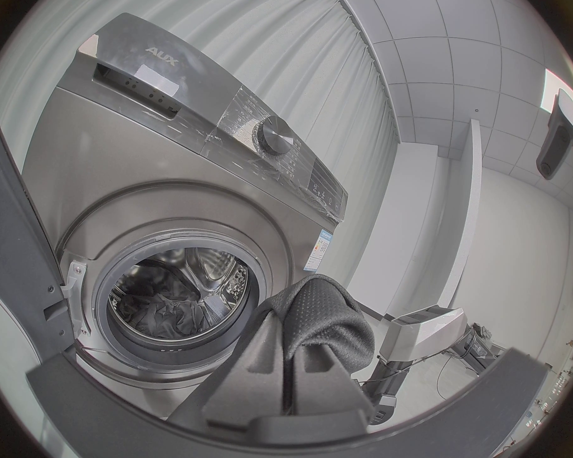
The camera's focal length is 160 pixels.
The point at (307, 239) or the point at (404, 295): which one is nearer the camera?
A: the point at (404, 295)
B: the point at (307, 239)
B: the point at (307, 239)

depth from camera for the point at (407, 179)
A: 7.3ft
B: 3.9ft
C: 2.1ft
A: 7.3ft

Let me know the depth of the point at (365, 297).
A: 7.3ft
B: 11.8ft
A: 7.3ft

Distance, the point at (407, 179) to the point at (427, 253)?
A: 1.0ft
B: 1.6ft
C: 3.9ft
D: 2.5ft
C: 3.9ft

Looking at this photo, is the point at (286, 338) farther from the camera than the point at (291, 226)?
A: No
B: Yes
A: No

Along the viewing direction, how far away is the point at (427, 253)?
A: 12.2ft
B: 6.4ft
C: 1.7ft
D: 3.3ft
B: 6.4ft

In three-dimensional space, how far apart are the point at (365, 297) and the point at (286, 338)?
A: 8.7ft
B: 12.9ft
A: 8.7ft

